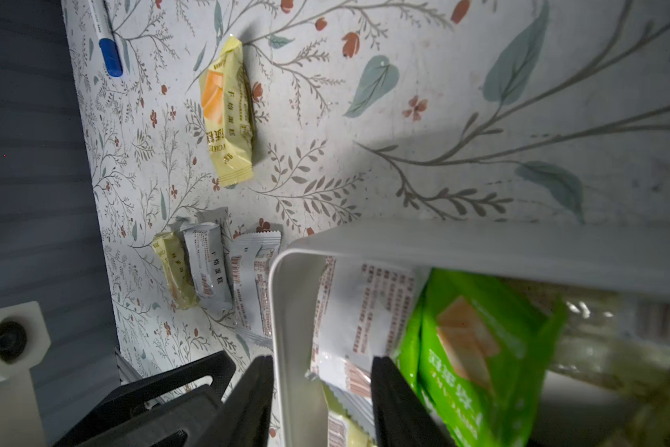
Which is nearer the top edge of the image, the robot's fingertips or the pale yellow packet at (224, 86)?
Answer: The pale yellow packet at (224, 86)
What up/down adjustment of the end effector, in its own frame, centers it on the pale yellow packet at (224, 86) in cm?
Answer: Up: 8.3 cm
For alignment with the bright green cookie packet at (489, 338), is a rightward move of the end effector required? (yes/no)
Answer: Yes
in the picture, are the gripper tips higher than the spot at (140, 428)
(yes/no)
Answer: Yes
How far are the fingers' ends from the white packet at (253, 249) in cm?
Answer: Approx. 11.6 cm
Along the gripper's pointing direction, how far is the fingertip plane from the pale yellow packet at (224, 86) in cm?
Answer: Approx. 13.1 cm
